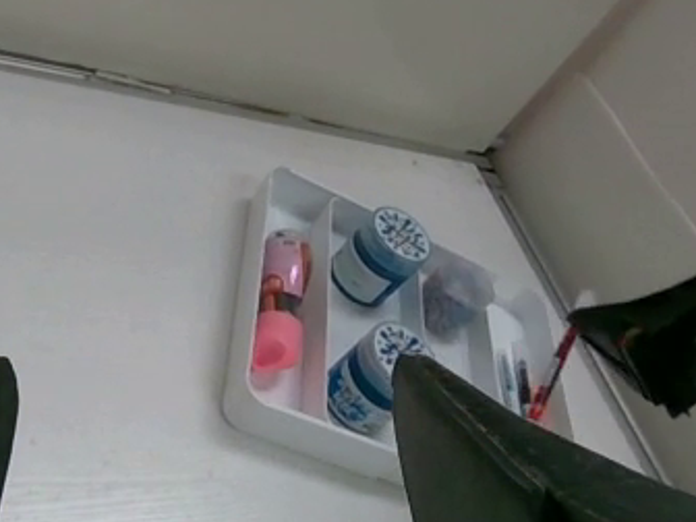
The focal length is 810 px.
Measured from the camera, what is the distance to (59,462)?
1.622ft

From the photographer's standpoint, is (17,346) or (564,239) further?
(564,239)

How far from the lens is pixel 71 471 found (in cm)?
49.6

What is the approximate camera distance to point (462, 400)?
0.118m

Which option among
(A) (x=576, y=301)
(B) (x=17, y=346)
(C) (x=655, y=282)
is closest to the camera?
(B) (x=17, y=346)

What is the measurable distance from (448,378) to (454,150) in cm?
97.3

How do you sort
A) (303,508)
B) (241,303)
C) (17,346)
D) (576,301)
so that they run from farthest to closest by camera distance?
(576,301) → (241,303) → (303,508) → (17,346)

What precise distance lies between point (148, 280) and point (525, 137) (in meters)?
0.630

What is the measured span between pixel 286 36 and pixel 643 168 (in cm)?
43.3

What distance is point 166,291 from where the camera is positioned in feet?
2.084

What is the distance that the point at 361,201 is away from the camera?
2.574 feet

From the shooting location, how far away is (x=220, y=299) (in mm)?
663

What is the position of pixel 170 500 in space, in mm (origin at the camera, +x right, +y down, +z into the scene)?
(-118, 159, 524)

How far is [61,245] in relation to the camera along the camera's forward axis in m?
0.603

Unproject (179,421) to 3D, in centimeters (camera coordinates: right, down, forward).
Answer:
(-12.1, 11.5, 56.6)

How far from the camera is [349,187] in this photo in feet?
2.845

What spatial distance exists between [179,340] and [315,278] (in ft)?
0.473

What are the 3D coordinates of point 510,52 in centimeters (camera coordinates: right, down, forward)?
(18.4, -24.0, 97.5)

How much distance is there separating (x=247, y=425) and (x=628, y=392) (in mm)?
503

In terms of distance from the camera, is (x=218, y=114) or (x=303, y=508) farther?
(x=218, y=114)

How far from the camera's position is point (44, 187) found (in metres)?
0.629

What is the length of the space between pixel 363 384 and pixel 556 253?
0.498 metres

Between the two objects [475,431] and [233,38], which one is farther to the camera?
[233,38]
